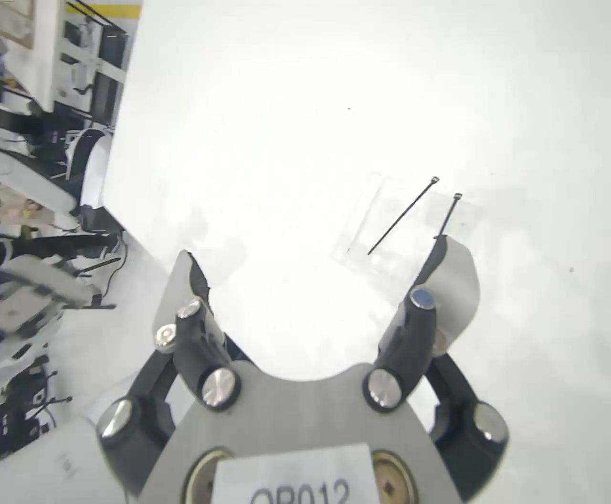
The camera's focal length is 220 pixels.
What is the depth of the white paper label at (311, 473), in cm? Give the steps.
True span ≈ 3.2 cm
Edges: (215, 473), (373, 473)
Span in pixels = 373 - 215 = 158 px
Distance = focal length * true span / span in pixels = 220 * 3.2 / 158 = 4.5 cm
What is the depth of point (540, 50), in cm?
16.7
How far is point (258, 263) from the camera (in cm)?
30.7
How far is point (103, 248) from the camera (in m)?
1.939
